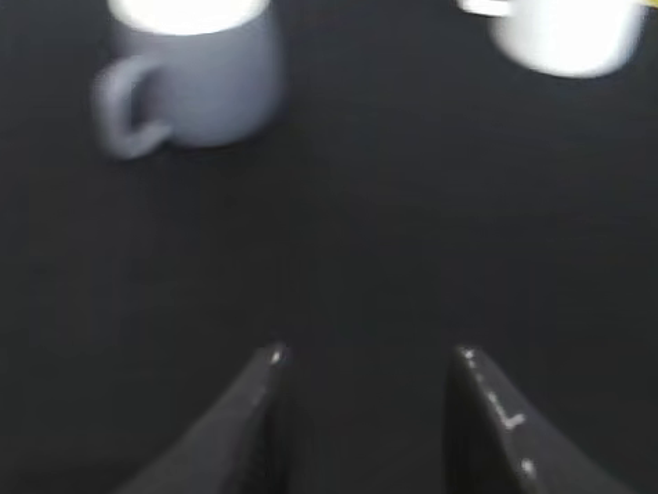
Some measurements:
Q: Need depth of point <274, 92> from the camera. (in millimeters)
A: 395 millimeters
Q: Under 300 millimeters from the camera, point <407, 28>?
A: No
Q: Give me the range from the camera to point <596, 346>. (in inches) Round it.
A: 12 inches
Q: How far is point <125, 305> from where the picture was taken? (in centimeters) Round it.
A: 32 centimeters
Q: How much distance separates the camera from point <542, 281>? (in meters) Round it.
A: 0.33 meters
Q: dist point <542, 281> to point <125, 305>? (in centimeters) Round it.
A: 20 centimeters
